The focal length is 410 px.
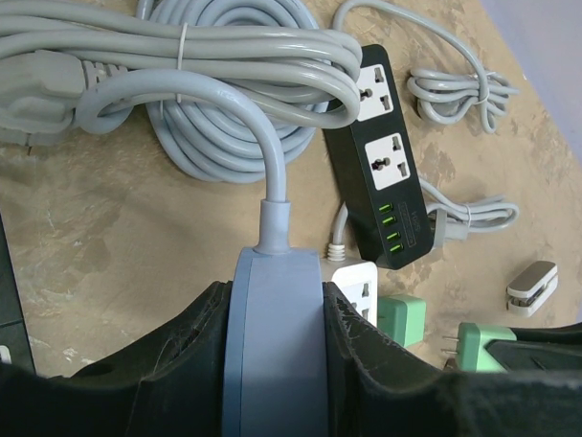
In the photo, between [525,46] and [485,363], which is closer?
[485,363]

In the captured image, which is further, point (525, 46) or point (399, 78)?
point (525, 46)

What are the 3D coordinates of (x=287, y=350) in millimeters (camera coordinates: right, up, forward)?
(-1, -34, 107)

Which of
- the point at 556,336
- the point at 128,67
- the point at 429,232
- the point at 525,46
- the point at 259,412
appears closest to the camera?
the point at 259,412

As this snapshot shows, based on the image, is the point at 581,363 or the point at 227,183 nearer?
the point at 227,183

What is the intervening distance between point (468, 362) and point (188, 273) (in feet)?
0.889

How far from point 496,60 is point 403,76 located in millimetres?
180

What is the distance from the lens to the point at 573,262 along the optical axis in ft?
2.244

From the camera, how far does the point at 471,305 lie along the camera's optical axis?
47.0 cm

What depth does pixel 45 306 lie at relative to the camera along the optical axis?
0.661ft

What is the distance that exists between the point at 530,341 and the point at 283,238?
32.3 cm

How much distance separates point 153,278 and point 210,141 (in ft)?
0.279

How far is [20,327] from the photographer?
16.9 centimetres

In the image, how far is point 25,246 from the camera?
0.638 ft

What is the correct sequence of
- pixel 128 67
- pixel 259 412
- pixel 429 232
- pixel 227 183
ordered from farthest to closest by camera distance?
pixel 429 232
pixel 227 183
pixel 128 67
pixel 259 412

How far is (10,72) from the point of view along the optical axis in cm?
14.6

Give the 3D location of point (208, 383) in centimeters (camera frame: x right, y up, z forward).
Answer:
(-2.0, -3.9, 9.8)

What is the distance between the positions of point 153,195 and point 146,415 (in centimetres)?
18.5

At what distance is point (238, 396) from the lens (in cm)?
10.0

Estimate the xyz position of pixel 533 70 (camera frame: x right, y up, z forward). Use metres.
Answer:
(0.306, 0.186, 0.509)

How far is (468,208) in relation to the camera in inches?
15.39

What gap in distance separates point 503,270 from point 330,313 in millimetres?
485

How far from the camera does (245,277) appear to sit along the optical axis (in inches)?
4.92
